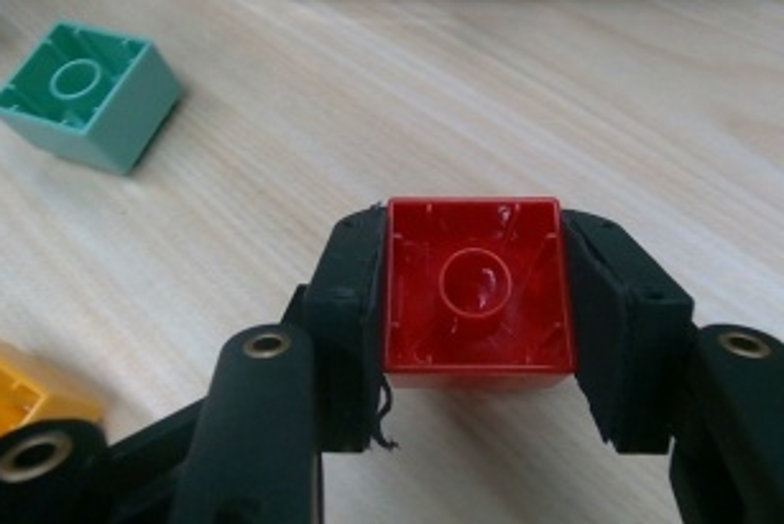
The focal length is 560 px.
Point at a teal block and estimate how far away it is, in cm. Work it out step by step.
Pixel: (90, 95)
Opposite edges: (34, 54), (153, 134)
Apparent size = sqrt((153 - 34)^2 + (134 - 54)^2) = 143 px
Physical size: about 3.7 cm
Distance from the camera = focal length * physical size / apparent size = 560 * 3.7 / 143 = 14.5 cm
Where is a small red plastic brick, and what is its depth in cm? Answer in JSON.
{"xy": [476, 287], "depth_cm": 9.9}
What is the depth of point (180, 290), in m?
0.137
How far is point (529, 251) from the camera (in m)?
0.102
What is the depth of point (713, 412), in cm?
6.0
